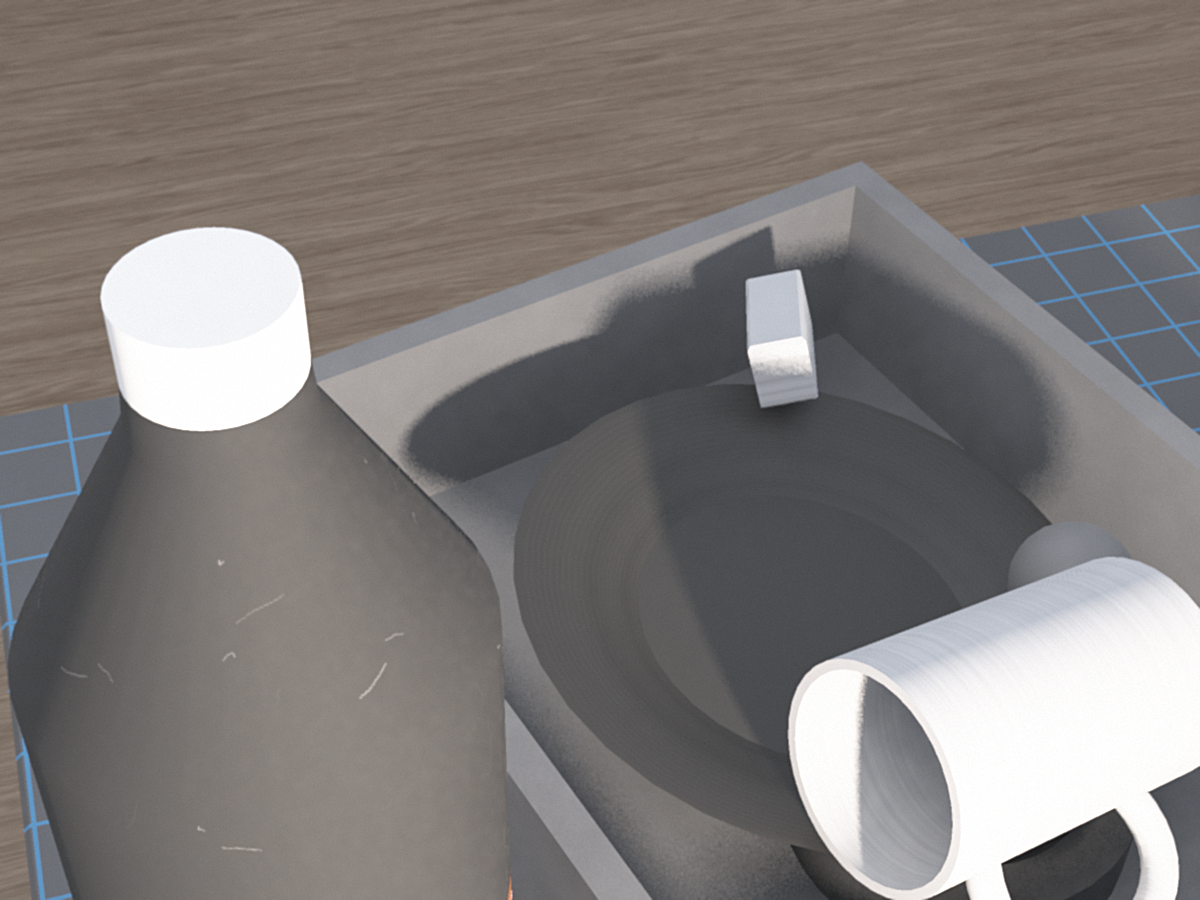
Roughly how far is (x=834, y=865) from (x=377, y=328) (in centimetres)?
164.8

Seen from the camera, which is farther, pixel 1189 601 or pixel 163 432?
pixel 1189 601

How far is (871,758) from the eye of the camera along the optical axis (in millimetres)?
535

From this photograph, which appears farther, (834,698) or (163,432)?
(834,698)

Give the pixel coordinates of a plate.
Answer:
(744, 575)

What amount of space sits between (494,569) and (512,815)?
15.6cm

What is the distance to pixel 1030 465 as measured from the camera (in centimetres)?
68.5

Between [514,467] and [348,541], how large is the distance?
1.312 ft

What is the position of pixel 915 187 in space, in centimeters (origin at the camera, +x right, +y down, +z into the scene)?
(39.4, -32.8, 237.1)

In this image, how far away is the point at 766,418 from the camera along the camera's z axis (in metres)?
0.65

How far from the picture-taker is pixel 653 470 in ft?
2.06

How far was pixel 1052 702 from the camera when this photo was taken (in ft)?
1.61

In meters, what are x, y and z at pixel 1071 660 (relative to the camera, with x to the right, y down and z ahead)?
(0.124, 0.055, 0.500)

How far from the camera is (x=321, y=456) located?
304mm

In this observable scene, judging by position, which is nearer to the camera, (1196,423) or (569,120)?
(1196,423)

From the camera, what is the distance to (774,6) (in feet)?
8.83

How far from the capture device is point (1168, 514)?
2.060ft

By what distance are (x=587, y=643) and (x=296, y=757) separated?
26.3cm
